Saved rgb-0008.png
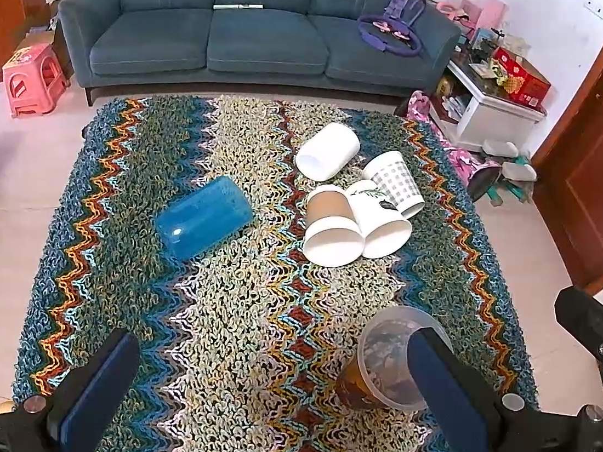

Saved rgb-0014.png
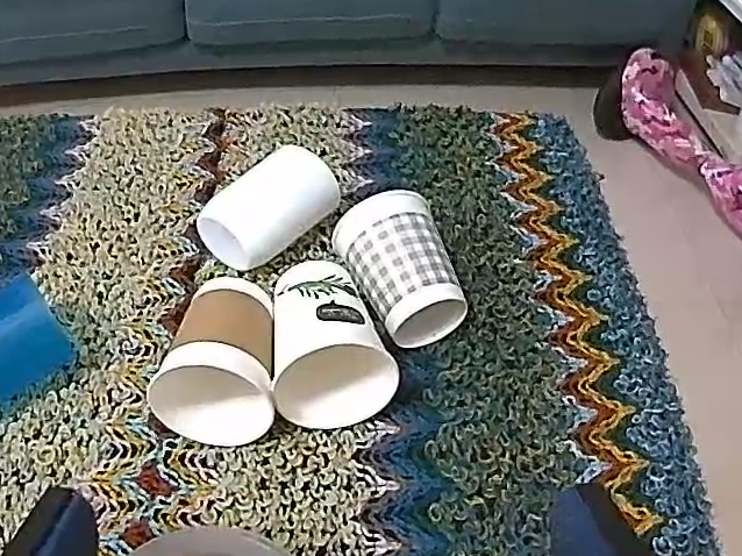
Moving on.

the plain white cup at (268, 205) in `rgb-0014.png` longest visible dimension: 4.0 inches
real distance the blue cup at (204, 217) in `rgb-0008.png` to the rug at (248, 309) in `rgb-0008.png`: 4.4 inches
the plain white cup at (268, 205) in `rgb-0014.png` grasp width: 2.4 inches
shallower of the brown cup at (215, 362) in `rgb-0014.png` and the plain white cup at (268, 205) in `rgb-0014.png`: the brown cup
